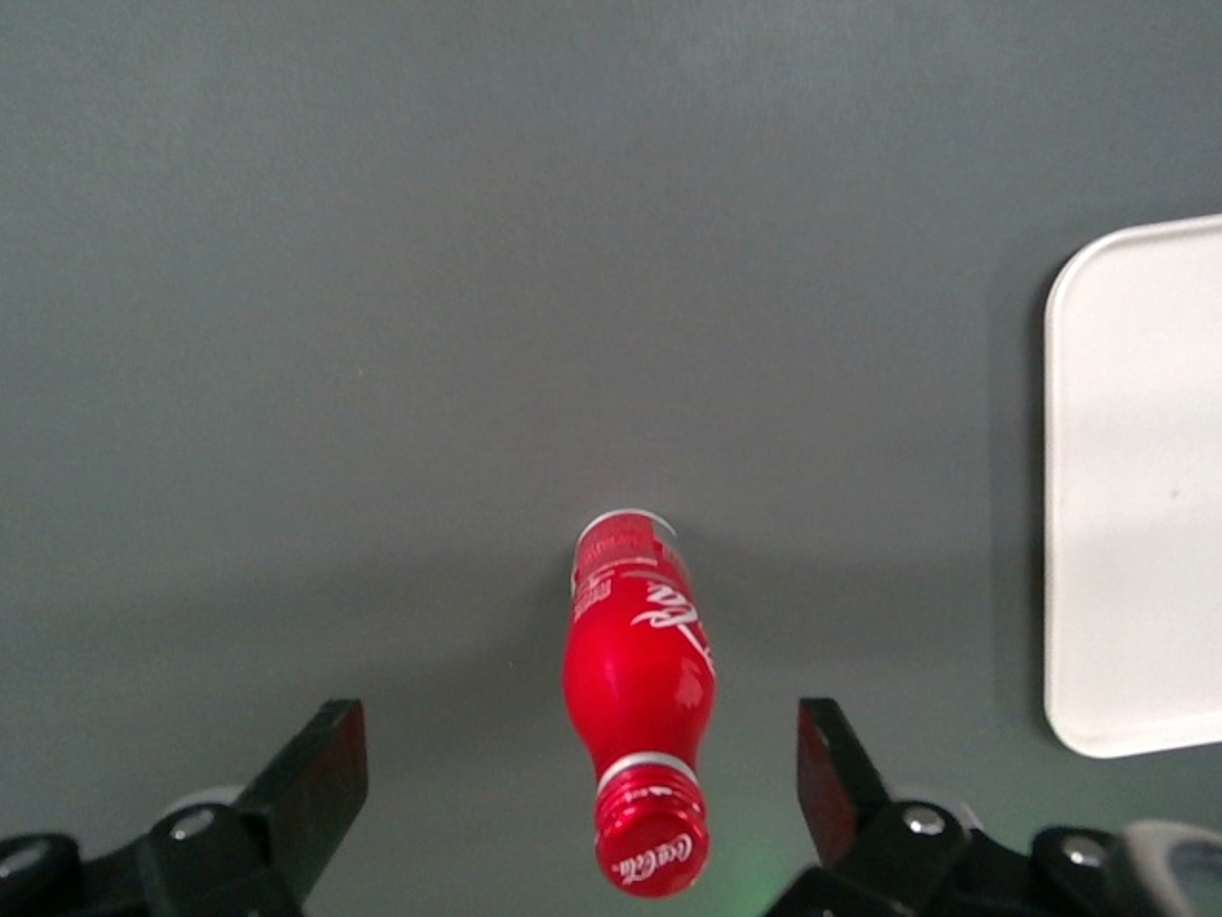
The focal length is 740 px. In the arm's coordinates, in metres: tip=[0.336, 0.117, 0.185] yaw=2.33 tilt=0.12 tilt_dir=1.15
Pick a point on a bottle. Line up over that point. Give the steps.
Bottle: pixel (638, 663)
Where the gripper would land: (580, 478)
Offset right in the image ≈ 0.018 m
Offset up in the image ≈ -0.026 m
Image right, in the arm's axes = (cos(yaw), sin(yaw)) = (cos(2.33), sin(2.33)) = (-0.688, 0.725)
Image up, in the arm's axes = (-sin(yaw), cos(yaw)) = (-0.725, -0.688)
Move = offset right * image right + offset up * image up = 0.018 * (-0.688, 0.725) + (-0.026) * (-0.725, -0.688) = (0.006, 0.031) m
Goal = tip + move = (0.336, 0.117) + (0.006, 0.031) = (0.342, 0.148) m
Length of the move = sqrt(0.006^2 + 0.031^2) = 0.032 m
Lined up before the move (within 0.02 m)? 0.032 >= 0.02, so no
